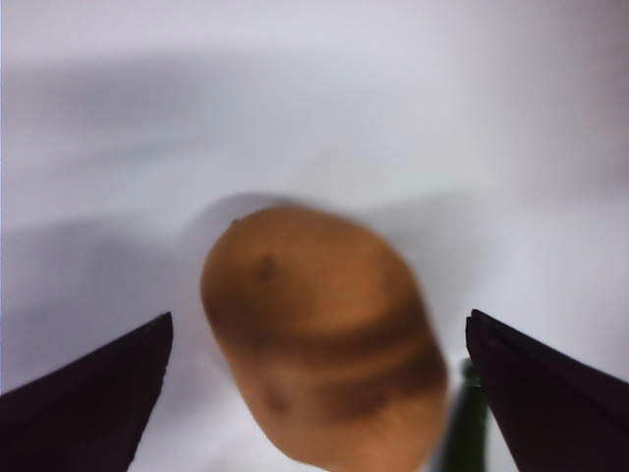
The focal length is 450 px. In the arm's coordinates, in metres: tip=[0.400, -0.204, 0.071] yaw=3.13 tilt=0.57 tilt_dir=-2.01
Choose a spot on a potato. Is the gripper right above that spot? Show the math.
Potato: pixel (324, 339)
Where the gripper would land: (321, 326)
Error right in the image: about -0.002 m
Error up in the image: about -0.003 m
Image right, in the arm's axes = (cos(yaw), sin(yaw)) = (cos(3.13), sin(3.13)) = (-1.000, 0.012)
Image up, in the arm's axes = (-sin(yaw), cos(yaw)) = (-0.012, -1.000)
Move = error right * image right + error up * image up = -0.002 * (-1.000, 0.012) + (-0.003) * (-0.012, -1.000) = (0.002, 0.003) m
New position = tip + move = (0.400, -0.204) + (0.002, 0.003) = (0.402, -0.201) m
Distance to move = sqrt(0.002^2 + 0.003^2) = 0.004 m
Lined up (within 0.02 m)? 0.004 < 0.02, so yes
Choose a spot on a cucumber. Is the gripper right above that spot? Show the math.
Cucumber: pixel (467, 423)
Where the gripper would land: (321, 326)
Error right in the image: about 0.024 m
Error up in the image: about -0.020 m
Image right, in the arm's axes = (cos(yaw), sin(yaw)) = (cos(3.13), sin(3.13)) = (-1.000, 0.012)
Image up, in the arm's axes = (-sin(yaw), cos(yaw)) = (-0.012, -1.000)
Move = error right * image right + error up * image up = 0.024 * (-1.000, 0.012) + (-0.020) * (-0.012, -1.000) = (-0.024, 0.020) m
New position = tip + move = (0.400, -0.204) + (-0.024, 0.020) = (0.376, -0.184) m
Distance to move = sqrt((-0.024)^2 + 0.020^2) = 0.031 m
Lined up (within 0.02 m)? 0.031 >= 0.02, so no
